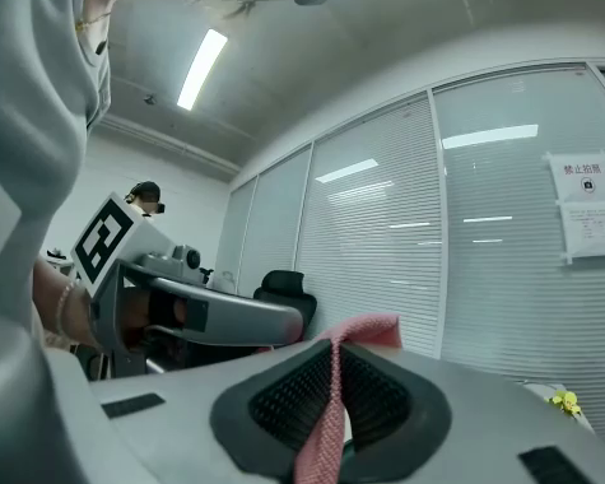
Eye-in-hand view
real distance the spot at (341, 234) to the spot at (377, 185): 38cm.
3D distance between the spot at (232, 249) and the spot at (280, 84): 220cm.
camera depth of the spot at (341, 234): 119cm.
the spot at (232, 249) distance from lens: 257cm.
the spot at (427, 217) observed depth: 79cm.
